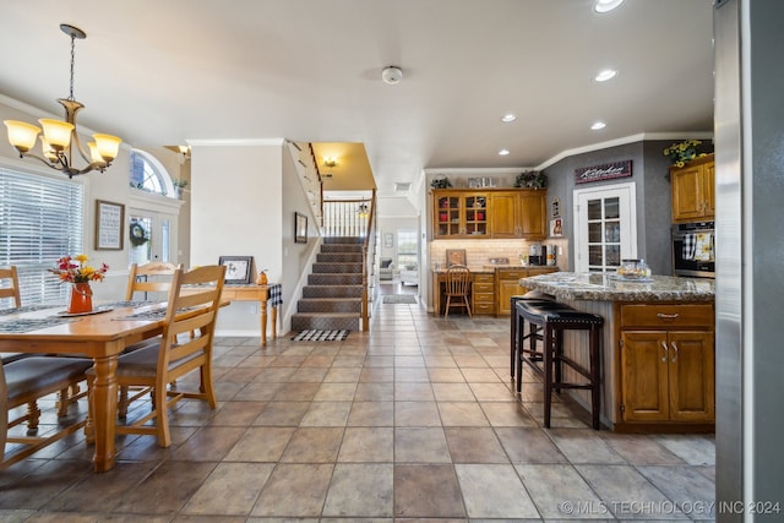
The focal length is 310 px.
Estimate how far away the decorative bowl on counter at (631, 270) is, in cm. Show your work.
Opposite edges: (616, 269), (651, 271)
Physical size ≈ 27.8 cm
Size in pixels = √((651 - 616)² + (271 - 269)²) = 35 px
Depth = focal length × physical size / size in pixels = 310 × 27.8 / 35 = 246.2 cm
